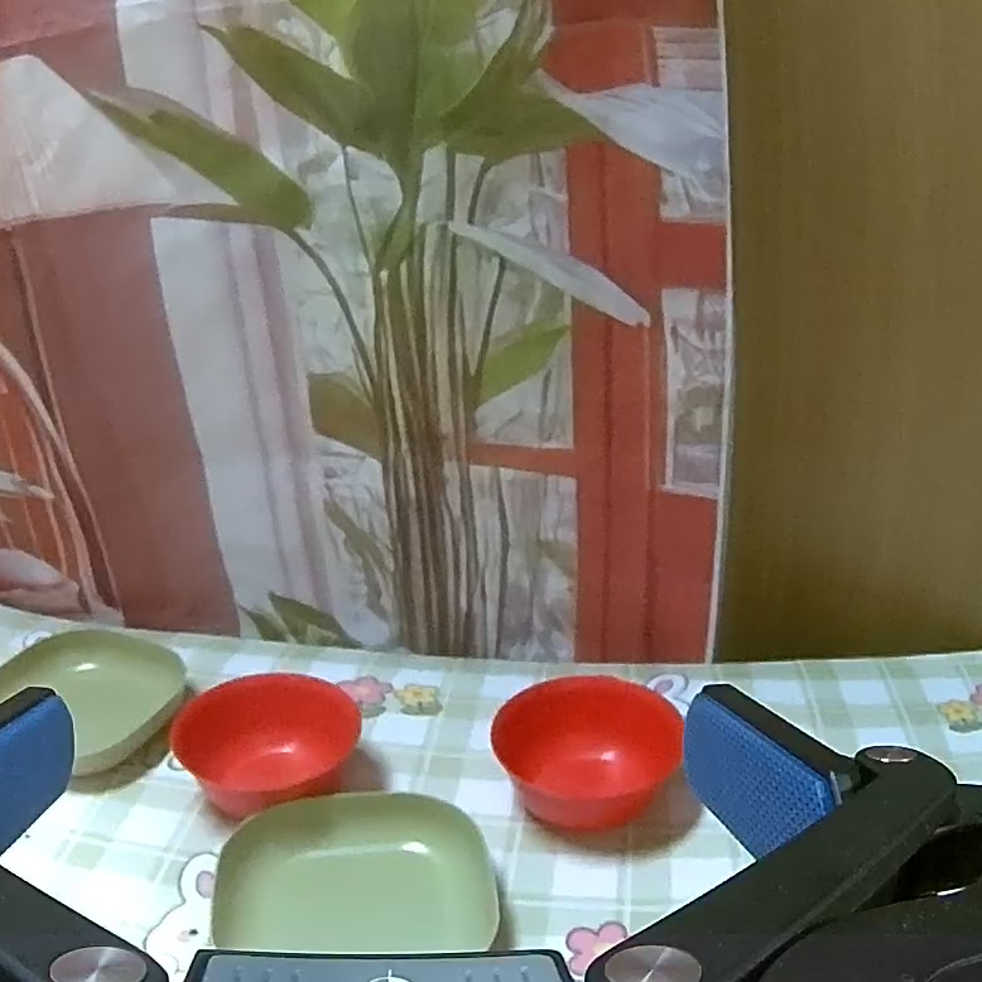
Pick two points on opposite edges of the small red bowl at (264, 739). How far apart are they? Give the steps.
Real size ≈ 11.6 cm
Opposite edges: (182, 764), (360, 714)
Size in the image = sqrt((360 - 182)^2 + (764 - 714)^2) = 185 px
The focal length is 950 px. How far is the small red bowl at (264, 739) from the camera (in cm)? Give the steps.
Depth = focal length * real size / size in the image = 950 * 11.6 / 185 = 59.6 cm
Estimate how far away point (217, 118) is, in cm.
59.3
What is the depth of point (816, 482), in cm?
65.4
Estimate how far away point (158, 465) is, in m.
0.735
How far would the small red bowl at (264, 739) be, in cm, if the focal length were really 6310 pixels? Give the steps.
Depth = focal length * real size / size in the image = 6310 * 11.6 / 185 = 395.7 cm
